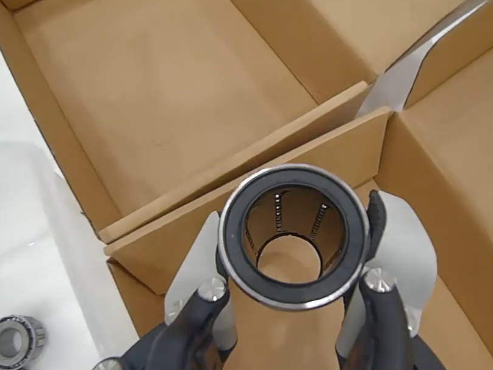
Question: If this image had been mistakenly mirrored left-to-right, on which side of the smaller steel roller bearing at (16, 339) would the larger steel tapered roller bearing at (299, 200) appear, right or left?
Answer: left

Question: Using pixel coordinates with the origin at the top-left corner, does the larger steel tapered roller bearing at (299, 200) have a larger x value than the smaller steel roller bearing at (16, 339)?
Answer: yes

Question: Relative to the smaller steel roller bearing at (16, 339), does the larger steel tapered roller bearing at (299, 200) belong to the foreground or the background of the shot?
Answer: the foreground

